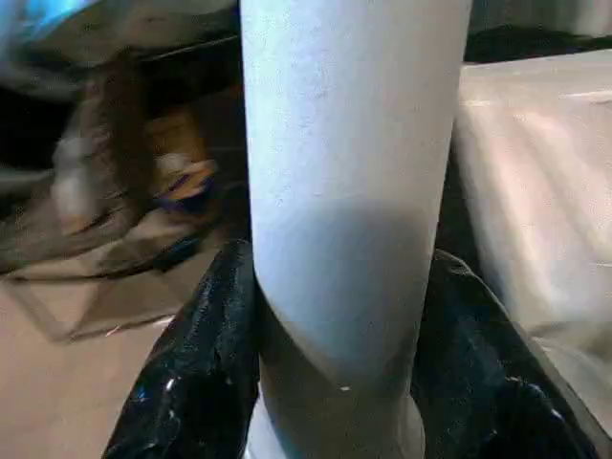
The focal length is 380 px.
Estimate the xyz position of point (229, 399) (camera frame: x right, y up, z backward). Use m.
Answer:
(-0.014, -0.030, -0.068)

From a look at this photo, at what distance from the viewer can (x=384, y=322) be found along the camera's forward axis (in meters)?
0.08

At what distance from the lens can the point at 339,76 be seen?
0.06m

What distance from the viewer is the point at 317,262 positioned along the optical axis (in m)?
0.07

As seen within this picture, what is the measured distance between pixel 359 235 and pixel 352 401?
0.04m

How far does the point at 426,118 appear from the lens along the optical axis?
0.213 ft

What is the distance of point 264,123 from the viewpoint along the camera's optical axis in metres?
0.07

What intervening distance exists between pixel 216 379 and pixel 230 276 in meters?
0.02

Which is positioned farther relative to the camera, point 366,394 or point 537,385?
point 366,394

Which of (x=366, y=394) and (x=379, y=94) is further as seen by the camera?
(x=366, y=394)

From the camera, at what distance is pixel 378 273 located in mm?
74

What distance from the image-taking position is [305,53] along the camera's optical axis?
0.06 meters

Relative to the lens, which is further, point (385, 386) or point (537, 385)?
point (385, 386)

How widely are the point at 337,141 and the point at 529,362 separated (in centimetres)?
4.9

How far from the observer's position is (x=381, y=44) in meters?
0.06

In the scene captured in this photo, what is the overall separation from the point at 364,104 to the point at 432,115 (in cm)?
1.3

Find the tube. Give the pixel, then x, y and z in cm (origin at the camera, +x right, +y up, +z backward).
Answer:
(348, 191), at (0.8, 0.8, -6.7)

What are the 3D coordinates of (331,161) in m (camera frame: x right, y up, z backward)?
(0.004, 0.013, -0.065)
